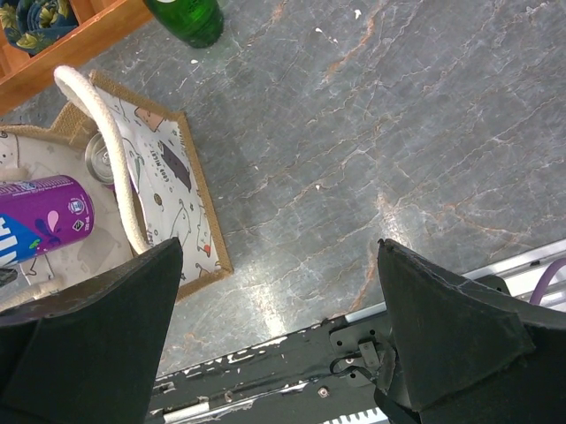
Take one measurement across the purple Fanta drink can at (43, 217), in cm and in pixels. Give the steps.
True size ≈ 6.6 cm
Edges: (38, 179), (48, 250)
Apparent size = sqrt((48 - 38)^2 + (250 - 179)^2) = 72 px
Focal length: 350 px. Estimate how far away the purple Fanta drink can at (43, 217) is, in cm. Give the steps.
Depth = focal length * true size / apparent size = 350 * 6.6 / 72 = 32.1 cm
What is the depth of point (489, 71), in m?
0.368
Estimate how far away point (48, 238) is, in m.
0.295
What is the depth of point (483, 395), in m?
0.074
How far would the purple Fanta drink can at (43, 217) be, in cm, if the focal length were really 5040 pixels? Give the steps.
Depth = focal length * true size / apparent size = 5040 * 6.6 / 72 = 462.0 cm
